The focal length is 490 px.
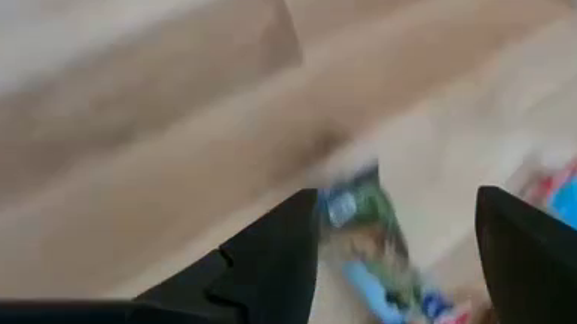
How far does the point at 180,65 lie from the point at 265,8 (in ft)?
0.134

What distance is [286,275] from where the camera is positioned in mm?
78

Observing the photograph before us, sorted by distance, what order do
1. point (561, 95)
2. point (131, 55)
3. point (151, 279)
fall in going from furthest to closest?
point (561, 95), point (151, 279), point (131, 55)

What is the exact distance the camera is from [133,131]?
0.179 meters

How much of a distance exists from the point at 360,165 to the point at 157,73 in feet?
0.332

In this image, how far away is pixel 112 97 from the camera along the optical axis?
17.4cm

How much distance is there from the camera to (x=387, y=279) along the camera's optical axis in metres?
0.218

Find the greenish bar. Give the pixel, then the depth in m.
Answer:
(377,250), 0.210 m

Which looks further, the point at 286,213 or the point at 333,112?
the point at 333,112

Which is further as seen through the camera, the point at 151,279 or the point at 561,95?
the point at 561,95

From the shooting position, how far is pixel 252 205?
0.208m

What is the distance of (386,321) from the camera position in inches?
9.32

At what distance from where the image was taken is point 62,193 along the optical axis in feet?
0.569

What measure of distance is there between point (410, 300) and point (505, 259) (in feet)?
0.488

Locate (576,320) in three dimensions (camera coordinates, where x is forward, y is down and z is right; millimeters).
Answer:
(64, 22, 40)

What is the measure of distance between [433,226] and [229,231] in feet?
0.388

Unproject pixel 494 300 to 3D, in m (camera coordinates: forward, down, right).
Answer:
(0.094, 0.027, 0.041)

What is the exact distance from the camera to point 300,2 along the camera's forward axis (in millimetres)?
198
